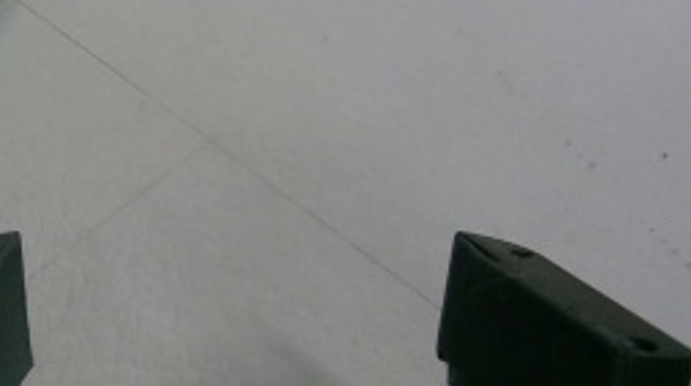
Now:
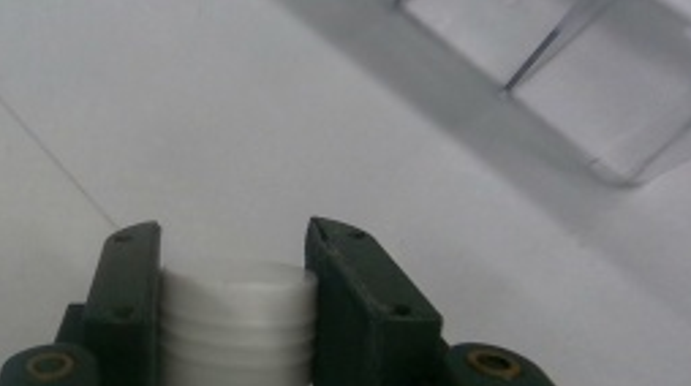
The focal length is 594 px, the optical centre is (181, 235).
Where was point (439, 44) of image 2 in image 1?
out of view
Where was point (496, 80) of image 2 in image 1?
out of view
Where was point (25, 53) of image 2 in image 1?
out of view
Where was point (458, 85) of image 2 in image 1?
out of view
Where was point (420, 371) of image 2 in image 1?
on the gripper
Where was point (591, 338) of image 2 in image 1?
out of view
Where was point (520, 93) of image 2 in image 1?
out of view
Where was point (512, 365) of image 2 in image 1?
on the gripper
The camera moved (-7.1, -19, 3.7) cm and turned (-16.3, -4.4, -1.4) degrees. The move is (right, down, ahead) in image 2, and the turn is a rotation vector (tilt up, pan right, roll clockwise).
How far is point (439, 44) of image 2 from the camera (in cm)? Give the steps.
Same point in image 1: out of view, so can't triangulate
Depth by eye ≈ 17.6 cm
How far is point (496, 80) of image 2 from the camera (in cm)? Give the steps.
Same point in image 1: out of view, so can't triangulate
Depth by eye ≈ 17.1 cm
